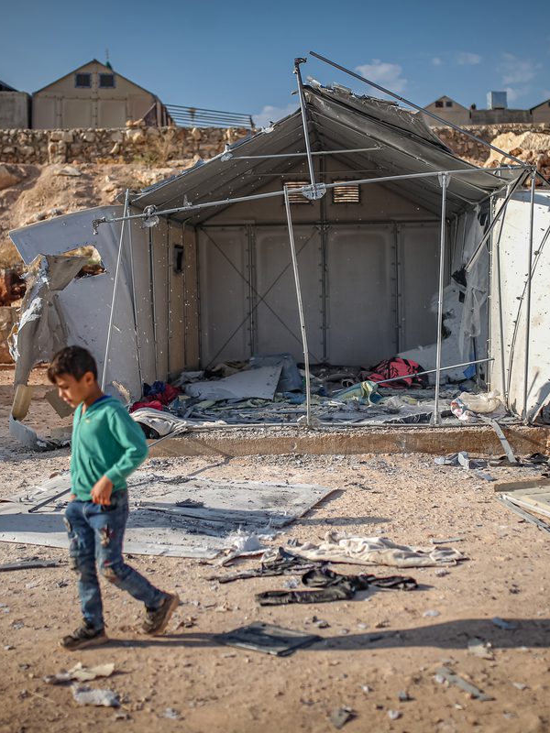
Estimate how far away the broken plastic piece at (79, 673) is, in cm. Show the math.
Endpoints: (45, 676), (115, 668)
Real size ≈ 29.0 cm
Size in the image = sqrt((115 - 45)^2 + (676 - 668)^2) = 70 px
Focal length ≈ 780 px
Distance = focal length * real size / size in the image = 780 * 29.0 / 70 = 323.1 cm
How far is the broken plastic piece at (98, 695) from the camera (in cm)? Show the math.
Endpoints: (72, 694), (120, 700)
Real size ≈ 18.6 cm
Size in the image = sqrt((120 - 72)^2 + (700 - 694)^2) = 48 px
Distance = focal length * real size / size in the image = 780 * 18.6 / 48 = 302.3 cm
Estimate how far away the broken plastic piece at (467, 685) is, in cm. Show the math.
Endpoints: (436, 670), (489, 700)
Real size ≈ 23.6 cm
Size in the image = sqrt((489 - 436)^2 + (700 - 670)^2) = 61 px
Distance = focal length * real size / size in the image = 780 * 23.6 / 61 = 301.8 cm
